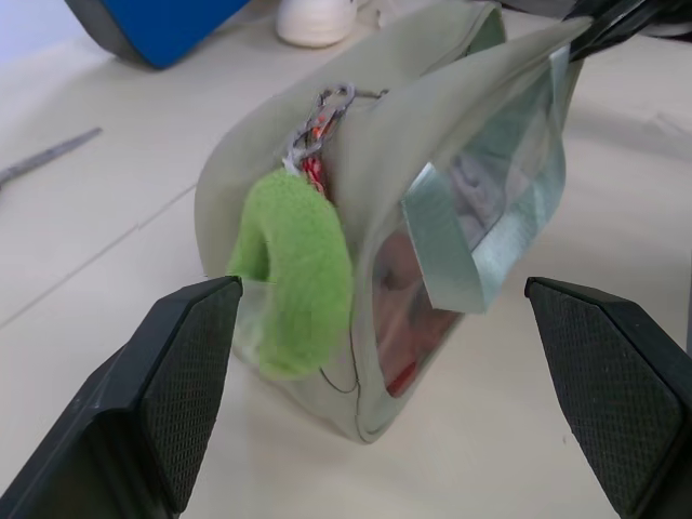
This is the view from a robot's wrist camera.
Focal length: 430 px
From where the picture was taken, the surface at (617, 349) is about 7.0 cm away.
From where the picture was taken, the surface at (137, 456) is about 6.1 cm away.
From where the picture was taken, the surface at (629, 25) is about 21.0 cm away.
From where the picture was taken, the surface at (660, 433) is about 6.1 cm away.
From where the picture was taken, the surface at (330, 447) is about 21.0 cm away.
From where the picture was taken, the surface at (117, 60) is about 52.0 cm away.
